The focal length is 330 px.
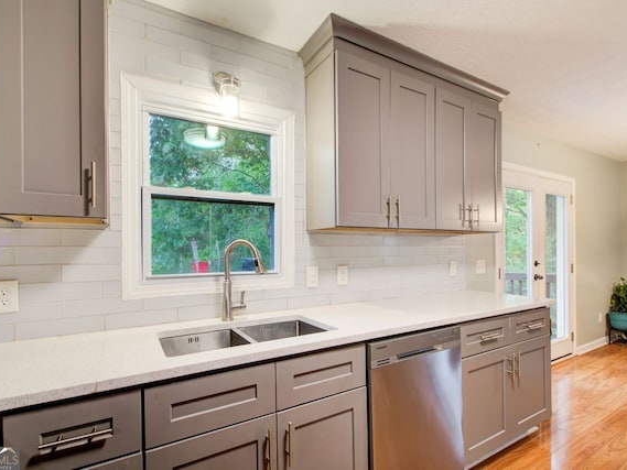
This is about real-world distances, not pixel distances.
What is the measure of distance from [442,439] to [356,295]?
918mm

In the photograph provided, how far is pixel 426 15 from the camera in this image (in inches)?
70.5

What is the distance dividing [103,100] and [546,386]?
3046 mm

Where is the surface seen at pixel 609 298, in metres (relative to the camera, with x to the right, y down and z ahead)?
(3.98, 0.86, 4.64)

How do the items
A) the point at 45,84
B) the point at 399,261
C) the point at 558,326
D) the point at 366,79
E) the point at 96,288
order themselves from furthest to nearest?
the point at 558,326 → the point at 399,261 → the point at 366,79 → the point at 96,288 → the point at 45,84

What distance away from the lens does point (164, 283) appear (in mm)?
1665

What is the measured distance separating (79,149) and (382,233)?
6.07 feet

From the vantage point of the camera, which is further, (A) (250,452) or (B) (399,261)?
(B) (399,261)

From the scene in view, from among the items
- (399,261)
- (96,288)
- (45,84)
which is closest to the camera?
(45,84)

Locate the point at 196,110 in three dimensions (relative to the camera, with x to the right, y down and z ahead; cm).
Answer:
(-63, -67, 177)

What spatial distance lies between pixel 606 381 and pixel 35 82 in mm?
4734

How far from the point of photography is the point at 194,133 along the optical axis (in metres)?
1.81

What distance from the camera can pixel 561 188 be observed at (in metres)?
3.93

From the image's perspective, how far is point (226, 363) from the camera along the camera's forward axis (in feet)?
3.79

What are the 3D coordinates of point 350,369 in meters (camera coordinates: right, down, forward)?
(0.16, 0.58, 1.46)

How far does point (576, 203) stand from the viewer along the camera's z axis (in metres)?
4.12

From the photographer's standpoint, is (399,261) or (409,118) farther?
(399,261)

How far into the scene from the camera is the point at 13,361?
111 cm

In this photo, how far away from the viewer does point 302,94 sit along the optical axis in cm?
210

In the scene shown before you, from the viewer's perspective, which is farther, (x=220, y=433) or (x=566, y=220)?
(x=566, y=220)

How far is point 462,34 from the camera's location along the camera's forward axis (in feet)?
6.44

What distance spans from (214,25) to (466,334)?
219cm

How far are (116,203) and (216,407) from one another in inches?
40.9
